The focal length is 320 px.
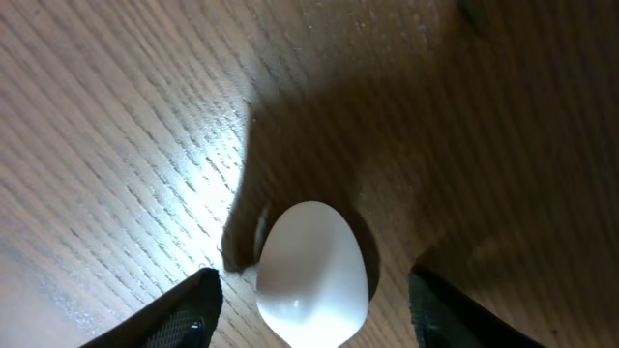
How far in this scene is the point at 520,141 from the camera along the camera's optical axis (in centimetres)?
7.8

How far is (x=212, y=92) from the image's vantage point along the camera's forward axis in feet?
0.268

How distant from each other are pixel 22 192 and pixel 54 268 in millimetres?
31

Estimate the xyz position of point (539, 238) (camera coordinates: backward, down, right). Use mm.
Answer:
(-87, 18, 64)

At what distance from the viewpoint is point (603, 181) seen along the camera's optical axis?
0.260 ft

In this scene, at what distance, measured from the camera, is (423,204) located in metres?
0.087

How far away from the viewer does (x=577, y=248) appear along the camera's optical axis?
87mm

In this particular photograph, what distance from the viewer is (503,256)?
9.0 cm

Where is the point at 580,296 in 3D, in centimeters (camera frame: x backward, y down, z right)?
(-9.3, 3.6, 8.0)

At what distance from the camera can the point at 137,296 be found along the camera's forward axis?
0.114 metres

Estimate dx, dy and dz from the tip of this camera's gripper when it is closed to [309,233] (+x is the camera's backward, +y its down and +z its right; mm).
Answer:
(8, -17, 0)

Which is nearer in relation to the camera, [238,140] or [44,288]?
[238,140]

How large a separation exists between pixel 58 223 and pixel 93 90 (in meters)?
0.051

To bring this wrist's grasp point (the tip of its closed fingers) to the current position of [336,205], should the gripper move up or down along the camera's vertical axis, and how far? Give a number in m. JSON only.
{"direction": "up", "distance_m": 0.025}

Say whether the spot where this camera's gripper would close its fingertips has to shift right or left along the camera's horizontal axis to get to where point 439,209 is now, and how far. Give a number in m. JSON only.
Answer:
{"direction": "right", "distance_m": 0.036}

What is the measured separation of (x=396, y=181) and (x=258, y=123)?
0.132 feet

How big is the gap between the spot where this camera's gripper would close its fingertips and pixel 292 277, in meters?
0.011

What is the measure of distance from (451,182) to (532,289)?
0.045 meters

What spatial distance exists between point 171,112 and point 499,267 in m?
0.104

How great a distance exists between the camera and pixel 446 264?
0.307 ft

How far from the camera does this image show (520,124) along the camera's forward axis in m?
0.076

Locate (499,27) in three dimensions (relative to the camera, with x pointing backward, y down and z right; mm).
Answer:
(-69, -33, 41)

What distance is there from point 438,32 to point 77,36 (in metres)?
0.090

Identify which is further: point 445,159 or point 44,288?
point 44,288

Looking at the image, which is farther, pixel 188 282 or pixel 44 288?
pixel 44 288
